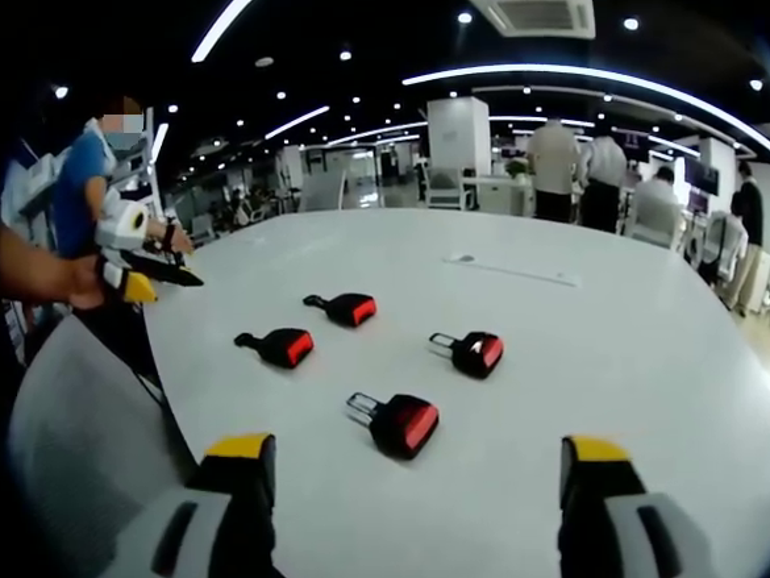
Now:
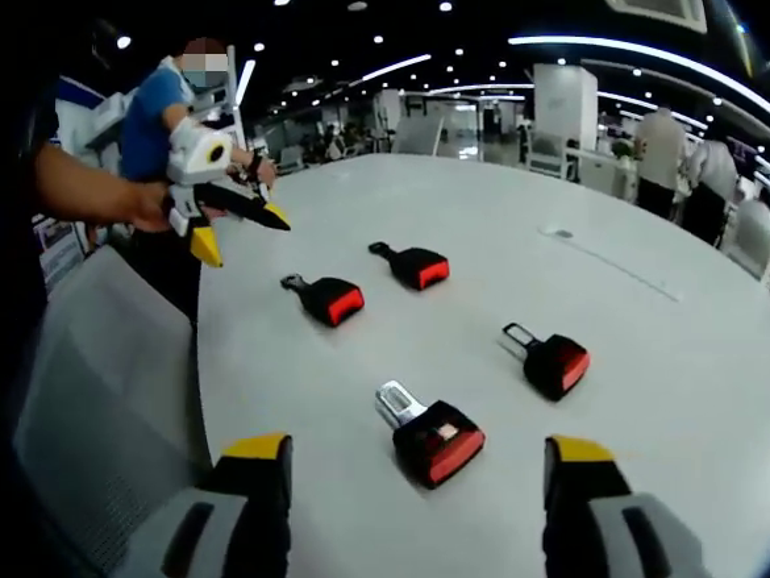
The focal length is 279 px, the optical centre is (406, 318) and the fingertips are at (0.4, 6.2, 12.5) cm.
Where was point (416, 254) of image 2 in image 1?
[346, 299]
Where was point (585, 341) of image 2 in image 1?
[495, 331]
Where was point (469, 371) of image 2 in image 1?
[410, 374]
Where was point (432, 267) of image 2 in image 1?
[362, 306]
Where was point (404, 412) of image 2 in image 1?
[372, 409]
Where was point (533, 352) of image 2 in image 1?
[457, 349]
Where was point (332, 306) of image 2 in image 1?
[290, 349]
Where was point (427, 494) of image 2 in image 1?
[406, 463]
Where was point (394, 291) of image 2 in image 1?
[334, 331]
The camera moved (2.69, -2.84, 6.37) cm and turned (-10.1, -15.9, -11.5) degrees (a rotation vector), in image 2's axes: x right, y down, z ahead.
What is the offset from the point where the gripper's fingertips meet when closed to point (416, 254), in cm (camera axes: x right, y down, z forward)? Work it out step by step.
Match in image 1: (346, 299)
Lens distortion: too large to triangulate
Estimated depth ≈ 34.7 cm
Right of the camera ≈ 1.3 cm
Down from the camera ≈ -8.1 cm
Offset = (right, down, depth) - fingertips = (1.3, -8.1, 34.7) - (0.4, 6.2, 12.5) = (0.9, -14.3, 22.2) cm
Between the fingers? no
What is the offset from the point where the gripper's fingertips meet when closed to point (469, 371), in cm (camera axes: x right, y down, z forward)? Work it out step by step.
Match in image 1: (410, 374)
Lens distortion: small
With the camera's turn undone = (410, 374) rotated by (10.1, 15.9, 11.5) degrees = (482, 333)
Shift in y = 333 - 371 = -38 px
Pixels from centre = 333 - 318 = 15 px
Depth = (focal length × move down - pixels from centre × move ahead) / shift = (279 × (-2.84) - 15 × 6.37) / (-38) = (-792.36 - 95.55) / (-38) = -887.91 / (-38) = 23.4 cm
Right of the camera ≈ 5.5 cm
Down from the camera ≈ 4.6 cm
Offset = (right, down, depth) - fingertips = (5.5, 4.6, 23.4) - (0.4, 6.2, 12.5) = (5.1, -1.6, 10.9) cm
Between the fingers? no
